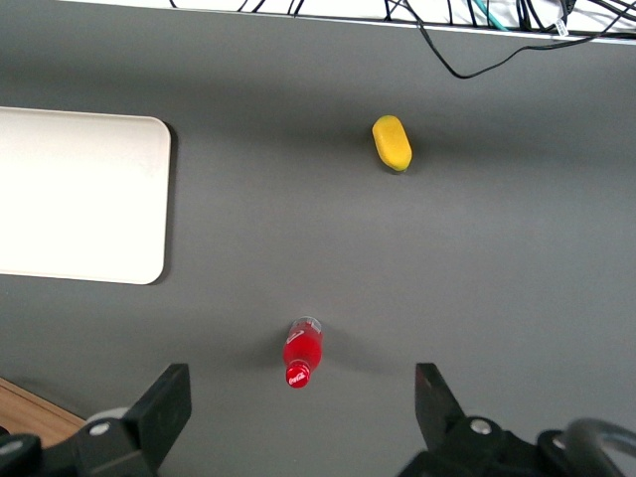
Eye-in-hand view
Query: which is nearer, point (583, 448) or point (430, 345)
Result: Point (583, 448)
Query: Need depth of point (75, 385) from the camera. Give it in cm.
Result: About 62.6 centimeters
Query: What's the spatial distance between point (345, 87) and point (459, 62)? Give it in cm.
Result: About 18.7 centimeters
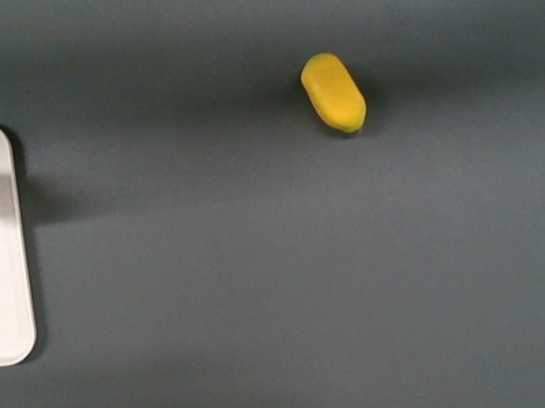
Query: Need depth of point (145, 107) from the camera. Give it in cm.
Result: About 57.3 centimeters
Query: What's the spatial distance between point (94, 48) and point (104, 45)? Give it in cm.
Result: About 1.1 centimeters
